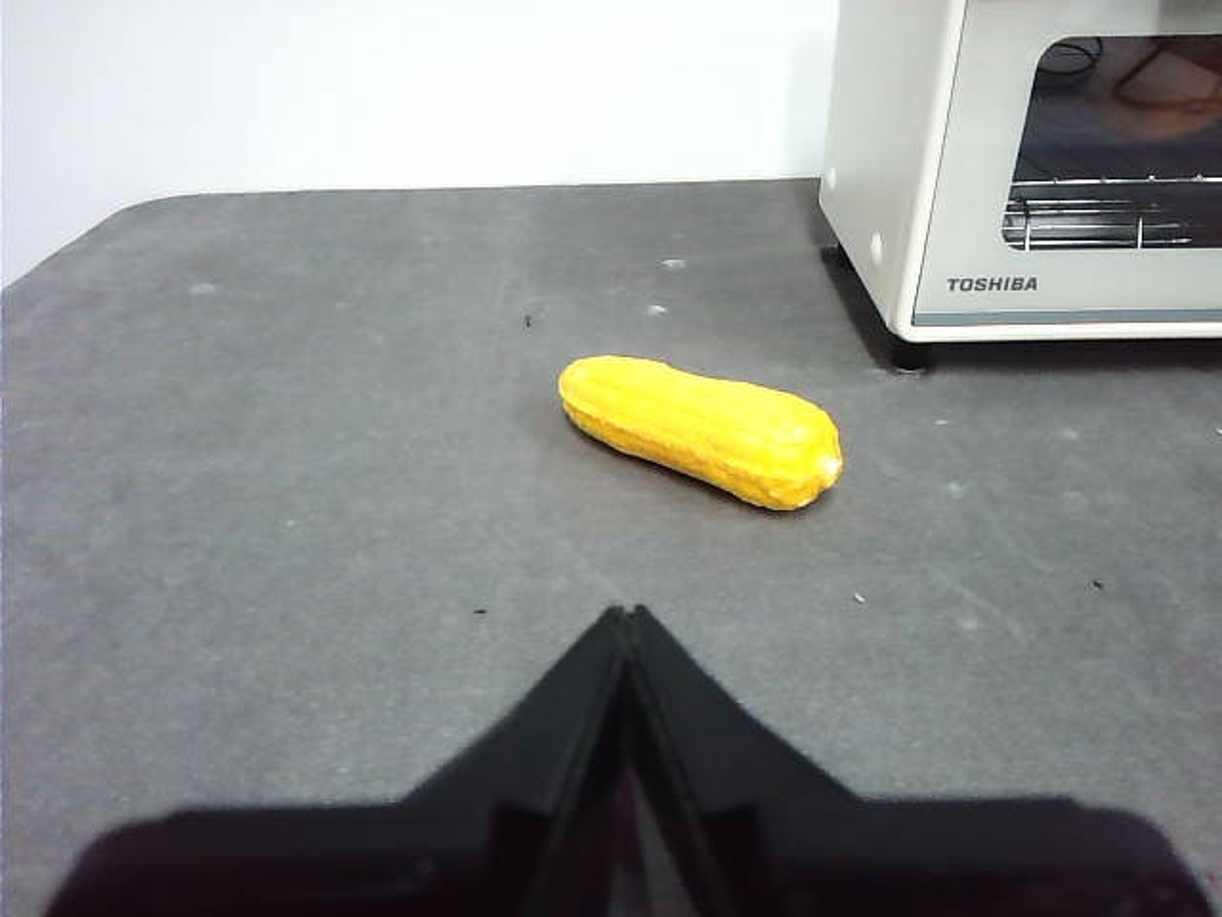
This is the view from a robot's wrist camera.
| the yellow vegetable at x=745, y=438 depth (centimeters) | 33.0 |
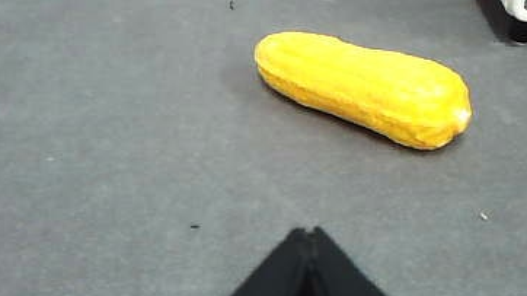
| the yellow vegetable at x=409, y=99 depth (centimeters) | 32.7 |
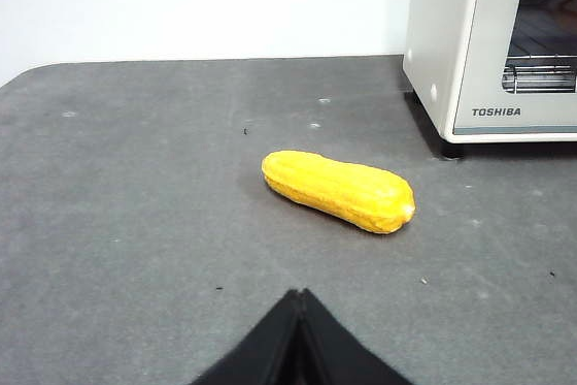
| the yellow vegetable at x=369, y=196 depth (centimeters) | 32.8 |
